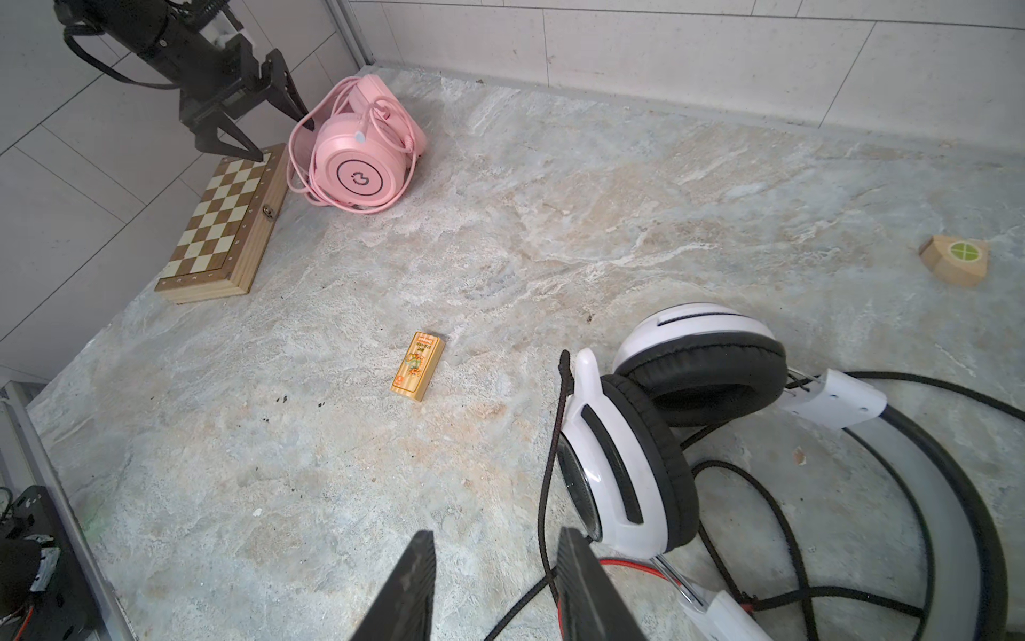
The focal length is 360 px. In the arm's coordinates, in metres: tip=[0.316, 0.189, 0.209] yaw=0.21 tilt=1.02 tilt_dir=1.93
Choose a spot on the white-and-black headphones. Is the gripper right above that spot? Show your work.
White-and-black headphones: at (627, 460)
Where the gripper would land: (554, 564)
Error right in the picture ≈ 0.050 m
Error up in the picture ≈ 0.042 m
Picture right, in the arm's axes = (cos(yaw), sin(yaw)) = (cos(0.21), sin(0.21)) = (0.978, 0.208)
Picture up, in the arm's axes = (-sin(yaw), cos(yaw)) = (-0.208, 0.978)
Move = error right × picture right + error up × picture up = 0.050 × (0.978, 0.208) + 0.042 × (-0.208, 0.978) = (0.040, 0.051) m
Target = tip + move = (0.316, 0.189) + (0.040, 0.051) = (0.356, 0.240) m
Length of the move = √(0.040² + 0.051²) = 0.065 m
Lined up (within 0.02 m)? 0.065 ≥ 0.02, so no
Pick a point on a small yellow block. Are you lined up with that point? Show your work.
Small yellow block: at (417, 366)
Where the gripper would land: (554, 564)
Error right in the picture ≈ -0.113 m
Error up in the picture ≈ 0.153 m
Picture right, in the arm's axes = (cos(yaw), sin(yaw)) = (cos(0.21), sin(0.21)) = (0.978, 0.208)
Picture up, in the arm's axes = (-sin(yaw), cos(yaw)) = (-0.208, 0.978)
Move = error right × picture right + error up × picture up = -0.113 × (0.978, 0.208) + 0.153 × (-0.208, 0.978) = (-0.142, 0.126) m
Target = tip + move = (0.316, 0.189) + (-0.142, 0.126) = (0.174, 0.315) m
Length of the move = √((-0.142)² + 0.126²) = 0.190 m
Lined up (within 0.02 m)? 0.190 ≥ 0.02, so no
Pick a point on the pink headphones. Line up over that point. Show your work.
Pink headphones: at (360, 172)
Where the gripper would land: (554, 564)
Error right in the picture ≈ -0.183 m
Error up in the picture ≈ 0.374 m
Picture right, in the arm's axes = (cos(yaw), sin(yaw)) = (cos(0.21), sin(0.21)) = (0.978, 0.208)
Picture up, in the arm's axes = (-sin(yaw), cos(yaw)) = (-0.208, 0.978)
Move = error right × picture right + error up × picture up = -0.183 × (0.978, 0.208) + 0.374 × (-0.208, 0.978) = (-0.257, 0.328) m
Target = tip + move = (0.316, 0.189) + (-0.257, 0.328) = (0.059, 0.517) m
Length of the move = √((-0.257)² + 0.328²) = 0.417 m
Lined up before moving (within 0.02 m)? 0.417 ≥ 0.02, so no
